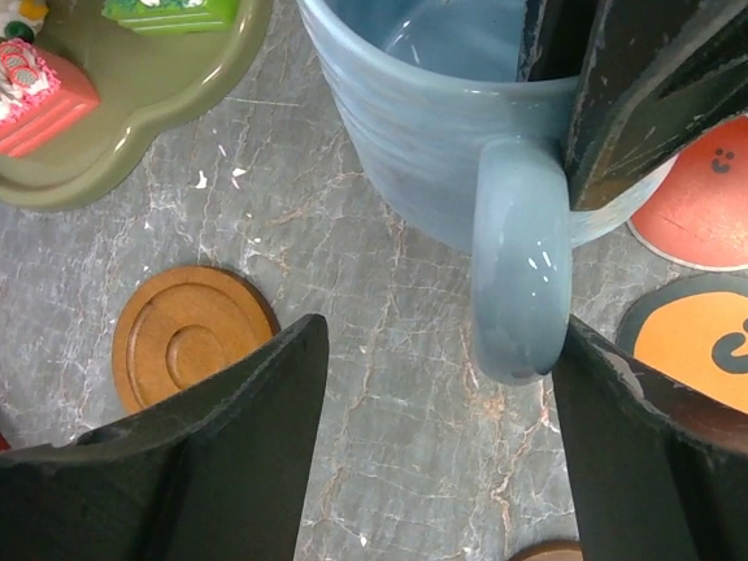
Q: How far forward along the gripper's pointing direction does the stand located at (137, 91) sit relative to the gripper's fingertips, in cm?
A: 21.6 cm.
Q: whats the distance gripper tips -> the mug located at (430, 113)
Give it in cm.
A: 6.7 cm.
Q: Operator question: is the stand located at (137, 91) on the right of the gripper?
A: Nope.
